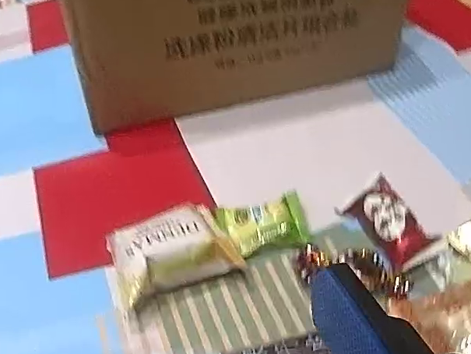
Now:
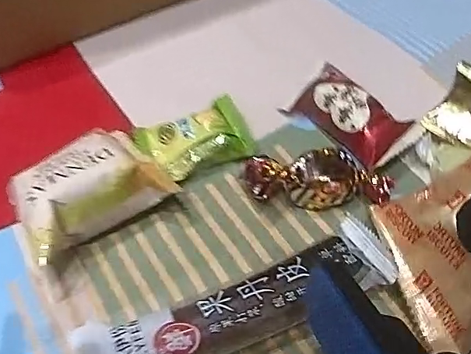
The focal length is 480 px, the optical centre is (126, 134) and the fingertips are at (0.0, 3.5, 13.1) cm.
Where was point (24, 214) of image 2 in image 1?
[120, 262]
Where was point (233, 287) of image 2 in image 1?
[272, 346]
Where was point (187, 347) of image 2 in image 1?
out of view
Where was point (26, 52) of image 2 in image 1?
[133, 120]
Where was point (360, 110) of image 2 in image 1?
[398, 222]
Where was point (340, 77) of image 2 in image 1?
[388, 190]
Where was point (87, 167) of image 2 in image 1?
[178, 235]
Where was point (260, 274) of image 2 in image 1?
[294, 339]
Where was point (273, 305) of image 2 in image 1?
out of view
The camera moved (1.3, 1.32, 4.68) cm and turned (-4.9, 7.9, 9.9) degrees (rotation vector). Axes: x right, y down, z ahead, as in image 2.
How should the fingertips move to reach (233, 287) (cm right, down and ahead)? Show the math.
In image 1: (272, 346)
Lens distortion: too large to triangulate
Depth ≈ 14.3 cm
Right of the camera ≈ 3.4 cm
Down from the camera ≈ 4.8 cm
Offset = (right, down, depth) − fingertips = (3.4, 4.8, 14.3) − (0.0, 3.5, 13.1) = (3.4, 1.3, 1.2) cm
Would the fingertips close on that exact spot? maybe
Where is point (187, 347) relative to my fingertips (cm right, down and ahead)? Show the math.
In image 1: out of view, so can't triangulate
Depth ≈ 12.9 cm
Right of the camera ≈ 1.8 cm
Down from the camera ≈ 6.2 cm
Offset = (right, down, depth) − fingertips = (1.8, 6.2, 12.9) − (0.0, 3.5, 13.1) = (1.8, 2.7, -0.2) cm
Would the fingertips close on that exact spot? no
